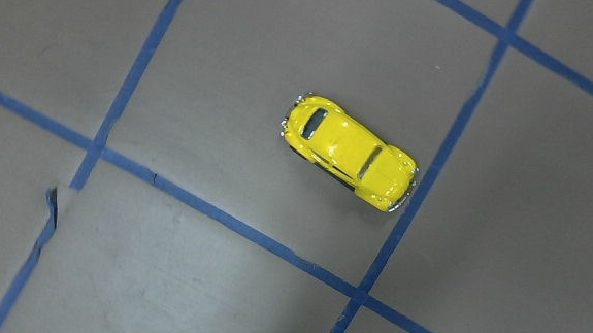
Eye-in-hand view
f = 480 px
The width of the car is 4.4 centimeters.
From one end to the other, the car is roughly 11.6 centimeters.
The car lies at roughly 35.1 centimeters from the camera.
